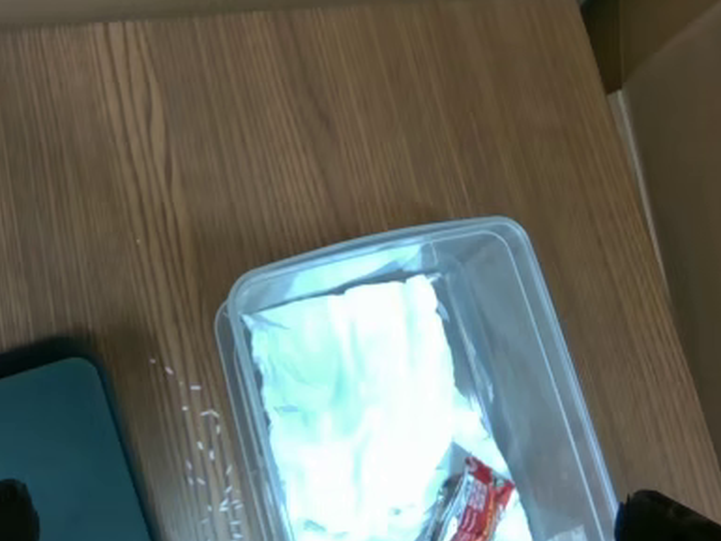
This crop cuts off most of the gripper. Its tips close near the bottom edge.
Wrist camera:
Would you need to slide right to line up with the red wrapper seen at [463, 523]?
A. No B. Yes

B

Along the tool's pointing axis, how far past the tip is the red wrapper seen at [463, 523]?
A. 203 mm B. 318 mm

A

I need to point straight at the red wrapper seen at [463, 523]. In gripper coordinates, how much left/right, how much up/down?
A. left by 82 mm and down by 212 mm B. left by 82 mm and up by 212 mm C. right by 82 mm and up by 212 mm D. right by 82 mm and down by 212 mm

D

